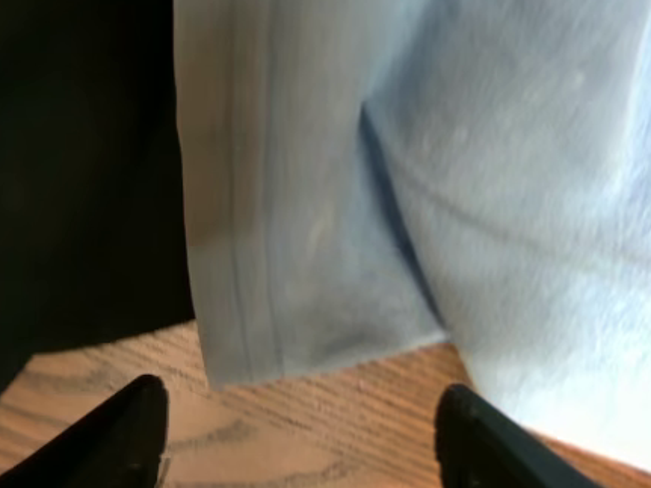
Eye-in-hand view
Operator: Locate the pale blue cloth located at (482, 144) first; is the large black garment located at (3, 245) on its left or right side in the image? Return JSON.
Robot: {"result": "left"}
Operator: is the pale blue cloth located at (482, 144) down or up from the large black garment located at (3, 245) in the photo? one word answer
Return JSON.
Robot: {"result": "up"}
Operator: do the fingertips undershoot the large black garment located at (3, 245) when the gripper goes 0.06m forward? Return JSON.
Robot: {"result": false}
